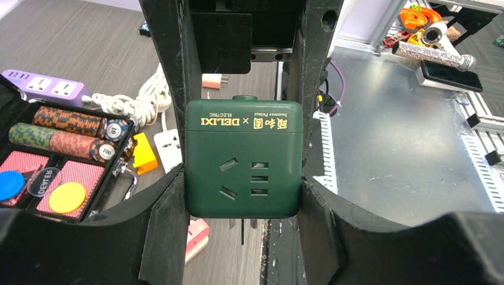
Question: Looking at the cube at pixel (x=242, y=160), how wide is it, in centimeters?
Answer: It measures about 5.3cm.

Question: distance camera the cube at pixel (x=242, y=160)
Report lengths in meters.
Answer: Looks like 0.119m.

